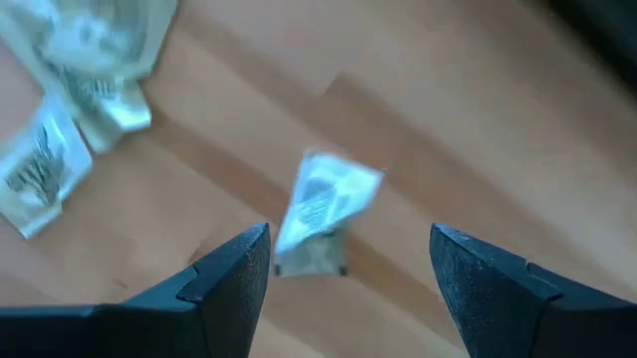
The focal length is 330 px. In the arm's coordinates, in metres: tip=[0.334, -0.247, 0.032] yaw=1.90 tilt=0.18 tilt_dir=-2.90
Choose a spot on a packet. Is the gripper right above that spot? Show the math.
Packet: at (336, 184)
Spot straight below the gripper: (348, 214)
Offset right in the image ~ -0.004 m
Offset up in the image ~ 0.012 m
Image right, in the arm's axes = (cos(yaw), sin(yaw)) = (cos(1.90), sin(1.90)) = (-0.323, 0.946)
Image up, in the arm's axes = (-sin(yaw), cos(yaw)) = (-0.946, -0.323)
Move = offset right * image right + offset up * image up = -0.004 * (-0.323, 0.946) + 0.012 * (-0.946, -0.323) = (-0.010, -0.008) m
New position = tip + move = (0.334, -0.247) + (-0.010, -0.008) = (0.324, -0.255) m
Length of the move = sqrt((-0.010)**2 + (-0.008)**2) = 0.013 m
Lined up (within 0.02 m)? 0.013 < 0.02, so yes
